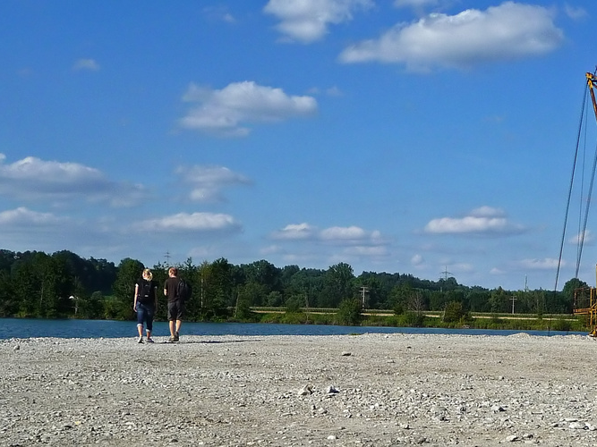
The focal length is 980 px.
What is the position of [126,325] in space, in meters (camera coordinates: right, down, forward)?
(-10.02, 6.05, 59.78)

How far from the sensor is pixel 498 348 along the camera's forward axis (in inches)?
911

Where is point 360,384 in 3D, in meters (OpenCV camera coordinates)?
(0.77, 2.01, 12.26)

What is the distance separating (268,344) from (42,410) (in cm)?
1300

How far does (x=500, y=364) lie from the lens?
17.0 metres

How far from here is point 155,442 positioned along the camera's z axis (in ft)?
25.2

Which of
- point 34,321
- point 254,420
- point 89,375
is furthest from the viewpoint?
point 34,321

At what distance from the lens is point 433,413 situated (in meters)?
9.43

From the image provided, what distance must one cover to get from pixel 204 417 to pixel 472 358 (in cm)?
1008

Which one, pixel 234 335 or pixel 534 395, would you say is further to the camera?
pixel 234 335

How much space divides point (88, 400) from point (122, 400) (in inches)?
13.0

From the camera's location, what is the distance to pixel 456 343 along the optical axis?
25470 mm

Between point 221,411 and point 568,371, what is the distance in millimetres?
7894

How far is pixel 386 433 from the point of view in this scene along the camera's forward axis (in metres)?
8.18

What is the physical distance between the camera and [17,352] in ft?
58.4

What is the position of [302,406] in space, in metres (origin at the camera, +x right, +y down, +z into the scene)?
(0.04, 1.84, 9.98)

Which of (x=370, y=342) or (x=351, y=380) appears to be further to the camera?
(x=370, y=342)

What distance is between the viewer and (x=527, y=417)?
30.2 ft

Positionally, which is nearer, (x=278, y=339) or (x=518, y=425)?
(x=518, y=425)

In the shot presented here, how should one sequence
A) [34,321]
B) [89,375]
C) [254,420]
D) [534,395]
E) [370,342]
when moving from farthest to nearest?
[34,321] > [370,342] > [89,375] > [534,395] > [254,420]

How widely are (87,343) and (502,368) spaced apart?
979cm

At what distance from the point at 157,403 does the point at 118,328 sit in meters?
42.1

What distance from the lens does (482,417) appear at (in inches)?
364
